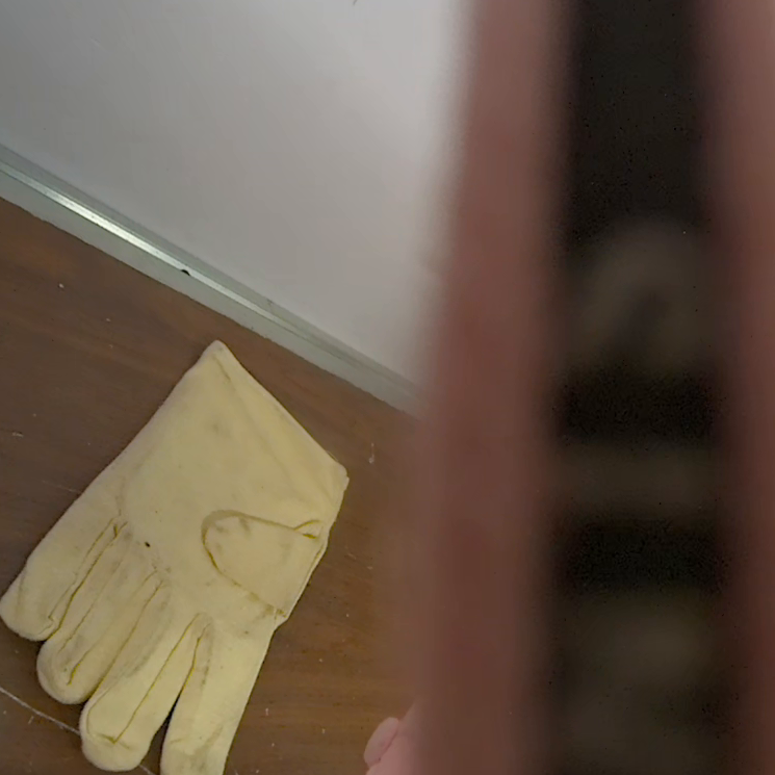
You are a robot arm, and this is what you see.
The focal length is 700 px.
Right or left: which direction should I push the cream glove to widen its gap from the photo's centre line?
left

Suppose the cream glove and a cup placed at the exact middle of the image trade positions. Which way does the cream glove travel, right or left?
right

